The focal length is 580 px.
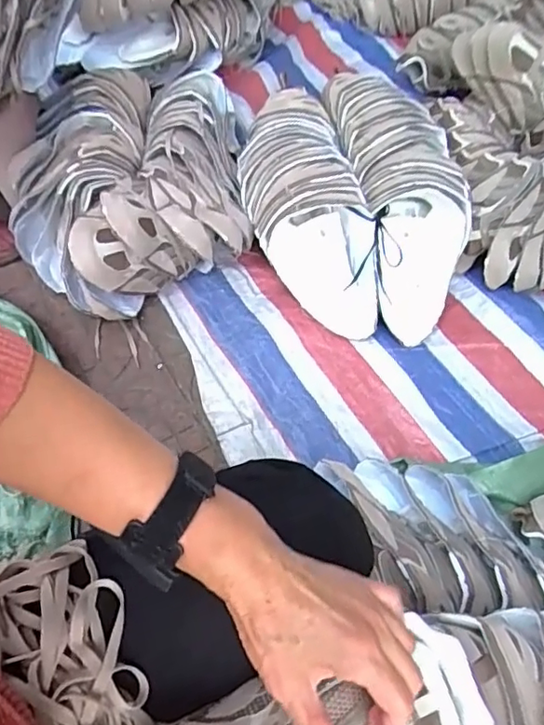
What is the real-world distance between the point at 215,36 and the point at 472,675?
3.695 feet

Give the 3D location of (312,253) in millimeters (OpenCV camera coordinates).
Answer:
(64, -171, 913)

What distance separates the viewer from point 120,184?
0.912m

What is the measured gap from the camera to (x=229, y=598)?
1.083 ft

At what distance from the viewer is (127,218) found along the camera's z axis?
0.834 metres

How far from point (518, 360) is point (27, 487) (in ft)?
2.719

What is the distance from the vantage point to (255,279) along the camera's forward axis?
1013mm

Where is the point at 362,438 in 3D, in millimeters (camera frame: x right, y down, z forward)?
(138, 115, 878)

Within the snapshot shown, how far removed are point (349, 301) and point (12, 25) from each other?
0.602 m

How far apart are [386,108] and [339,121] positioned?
76mm

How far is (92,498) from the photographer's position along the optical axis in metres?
0.315

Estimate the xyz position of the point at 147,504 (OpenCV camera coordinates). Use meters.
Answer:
(-0.068, 0.078, 0.316)

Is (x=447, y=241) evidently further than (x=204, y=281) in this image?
No

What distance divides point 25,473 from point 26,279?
0.807 m

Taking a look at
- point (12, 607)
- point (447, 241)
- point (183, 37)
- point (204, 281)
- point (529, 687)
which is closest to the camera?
point (12, 607)

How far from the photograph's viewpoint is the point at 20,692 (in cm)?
35.9

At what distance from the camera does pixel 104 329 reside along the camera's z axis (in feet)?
3.084

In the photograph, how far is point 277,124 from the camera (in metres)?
0.951

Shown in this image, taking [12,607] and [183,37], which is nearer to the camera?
[12,607]

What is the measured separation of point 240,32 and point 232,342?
70.5cm

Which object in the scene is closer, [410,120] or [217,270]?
[410,120]

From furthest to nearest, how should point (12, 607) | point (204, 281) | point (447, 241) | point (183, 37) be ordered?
point (183, 37), point (204, 281), point (447, 241), point (12, 607)

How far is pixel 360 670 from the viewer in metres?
0.325
